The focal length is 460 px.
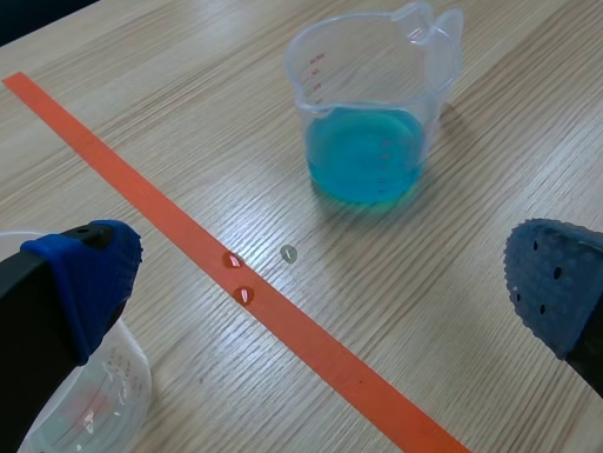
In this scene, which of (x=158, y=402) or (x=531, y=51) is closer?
(x=158, y=402)

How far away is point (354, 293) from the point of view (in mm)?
256

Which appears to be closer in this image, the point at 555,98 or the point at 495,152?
the point at 495,152

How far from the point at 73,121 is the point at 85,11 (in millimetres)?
198

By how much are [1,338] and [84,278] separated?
0.020m

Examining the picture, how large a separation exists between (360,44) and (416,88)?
0.050 m

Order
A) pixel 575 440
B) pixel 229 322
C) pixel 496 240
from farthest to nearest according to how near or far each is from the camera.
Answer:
pixel 496 240 > pixel 229 322 > pixel 575 440

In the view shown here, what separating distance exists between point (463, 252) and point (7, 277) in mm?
239

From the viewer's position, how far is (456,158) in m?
0.313

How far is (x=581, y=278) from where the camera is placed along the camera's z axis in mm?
89

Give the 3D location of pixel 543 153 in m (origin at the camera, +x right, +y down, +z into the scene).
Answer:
(0.161, -0.049, 0.310)

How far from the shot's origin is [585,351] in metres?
0.091

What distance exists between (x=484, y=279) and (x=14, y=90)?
419 mm

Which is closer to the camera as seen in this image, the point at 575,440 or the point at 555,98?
the point at 575,440

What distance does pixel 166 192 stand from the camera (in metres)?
0.313

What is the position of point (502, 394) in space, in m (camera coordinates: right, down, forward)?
(0.094, 0.079, 0.218)

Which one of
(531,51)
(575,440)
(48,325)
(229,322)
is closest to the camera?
(48,325)

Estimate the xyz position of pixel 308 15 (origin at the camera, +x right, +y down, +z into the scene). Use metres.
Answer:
(0.007, -0.205, 0.446)

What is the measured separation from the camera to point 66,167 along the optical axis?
33.7 cm

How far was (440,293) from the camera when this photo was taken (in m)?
0.253

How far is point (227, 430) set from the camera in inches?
8.51

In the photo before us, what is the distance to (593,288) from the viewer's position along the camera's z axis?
0.285 ft

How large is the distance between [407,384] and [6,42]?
53.2 cm
